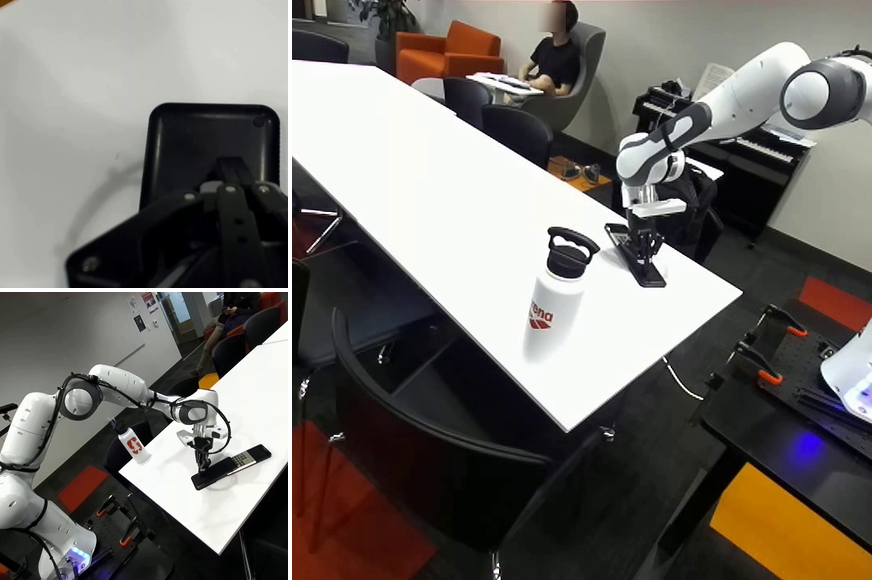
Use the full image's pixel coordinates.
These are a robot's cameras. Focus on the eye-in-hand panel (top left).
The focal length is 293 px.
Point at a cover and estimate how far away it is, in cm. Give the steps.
Pixel: (193, 140)
Edges: (144, 157), (279, 158)
Size in pixels = sqrt((279 - 144)**2 + (158 - 157)**2) = 135 px
Real size ~ 8.4 cm
Depth = focal length * real size / size in pixels = 293 * 8.4 / 135 = 18.2 cm
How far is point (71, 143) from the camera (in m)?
0.213
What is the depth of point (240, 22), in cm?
20.7
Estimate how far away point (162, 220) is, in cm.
10.4
